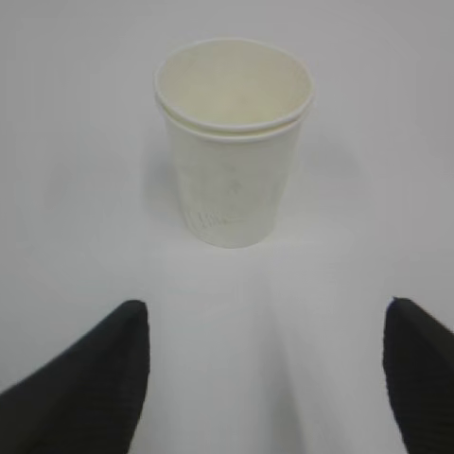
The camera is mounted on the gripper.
width (the cup near x=234, y=96) - 6.3 centimetres
real length of the cup near x=234, y=96 - 10.3 centimetres
distance from camera to the cup near x=234, y=96 - 25.1 centimetres
